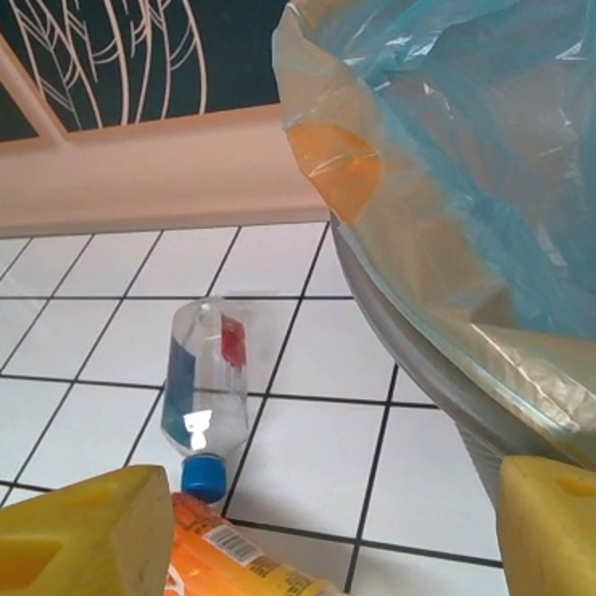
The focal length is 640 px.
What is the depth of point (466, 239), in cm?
12.9
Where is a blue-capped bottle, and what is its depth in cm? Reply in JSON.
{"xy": [205, 422], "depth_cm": 44.6}
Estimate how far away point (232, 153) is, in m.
0.65
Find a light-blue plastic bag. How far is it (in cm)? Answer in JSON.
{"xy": [484, 87], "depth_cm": 23.6}
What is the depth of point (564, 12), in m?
0.24
